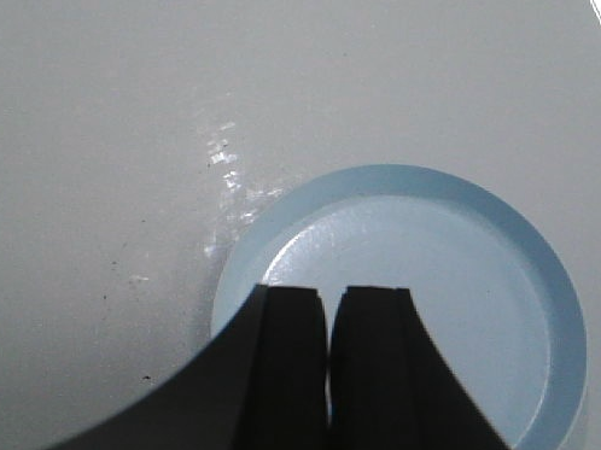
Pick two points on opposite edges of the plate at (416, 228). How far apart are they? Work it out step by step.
Physical span ≈ 18.9 cm
Edges: (256, 221), (586, 364)
Span in pixels = sqrt((586 - 256)^2 + (364 - 221)^2) = 360 px
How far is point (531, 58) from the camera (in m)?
0.424
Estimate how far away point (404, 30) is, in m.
0.441
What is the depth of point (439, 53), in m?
0.428
